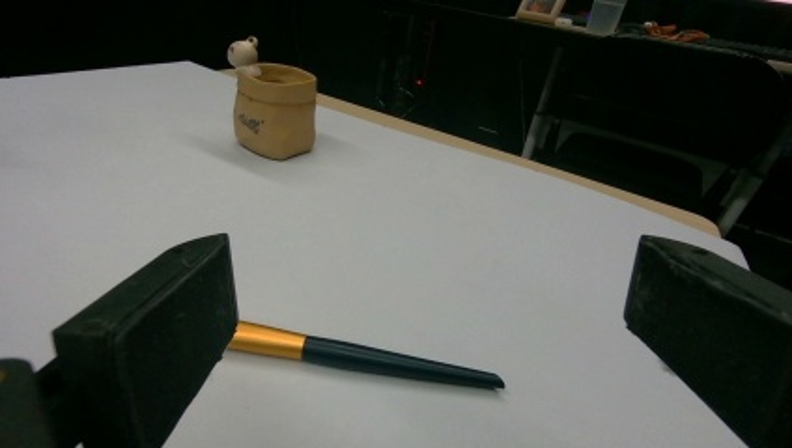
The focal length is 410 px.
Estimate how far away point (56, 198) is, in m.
0.304
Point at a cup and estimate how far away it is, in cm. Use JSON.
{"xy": [275, 94], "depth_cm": 36.8}
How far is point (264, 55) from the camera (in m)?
1.393
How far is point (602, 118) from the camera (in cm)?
136.3
